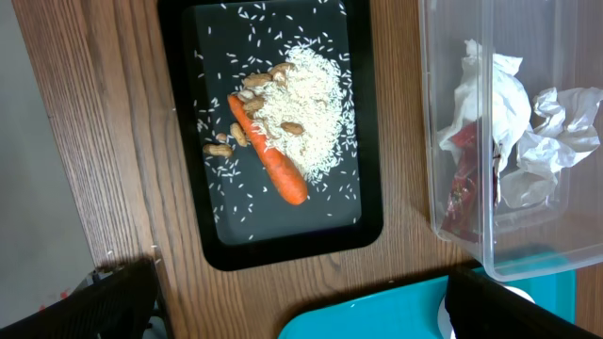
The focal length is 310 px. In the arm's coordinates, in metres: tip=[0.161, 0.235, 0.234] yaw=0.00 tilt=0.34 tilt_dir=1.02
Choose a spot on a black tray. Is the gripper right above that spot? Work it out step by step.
Black tray: at (285, 232)
Spot straight below the gripper: (261, 165)
Offset right in the picture ≈ 0.027 m
Offset up in the picture ≈ -0.076 m
Picture right, in the arm's axes = (cos(yaw), sin(yaw)) = (cos(0.00), sin(0.00)) = (1.000, 0.000)
Picture up, in the arm's axes = (-sin(yaw), cos(yaw)) = (0.000, 1.000)
Move = offset right * picture right + offset up * picture up = 0.027 * (1.000, 0.000) + (-0.076) * (0.000, 1.000) = (0.027, -0.076) m
Goal = tip + move = (0.161, 0.235) + (0.027, -0.076) = (0.188, 0.159) m
Distance to move = sqrt(0.027^2 + (-0.076)^2) = 0.081 m
Lined up (within 0.02 m)? 0.081 >= 0.02, so no
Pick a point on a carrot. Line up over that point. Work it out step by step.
Carrot: at (287, 180)
Spot straight below the gripper: (261, 165)
Offset right in the picture ≈ 0.026 m
Offset up in the picture ≈ -0.012 m
Picture right, in the arm's axes = (cos(yaw), sin(yaw)) = (cos(0.00), sin(0.00)) = (1.000, 0.000)
Picture up, in the arm's axes = (-sin(yaw), cos(yaw)) = (0.000, 1.000)
Move = offset right * picture right + offset up * picture up = 0.026 * (1.000, 0.000) + (-0.012) * (0.000, 1.000) = (0.026, -0.012) m
Goal = tip + move = (0.161, 0.235) + (0.026, -0.012) = (0.187, 0.223) m
Distance to move = sqrt(0.026^2 + (-0.012)^2) = 0.029 m
Already lined up (within 0.02 m)? 0.029 >= 0.02, so no
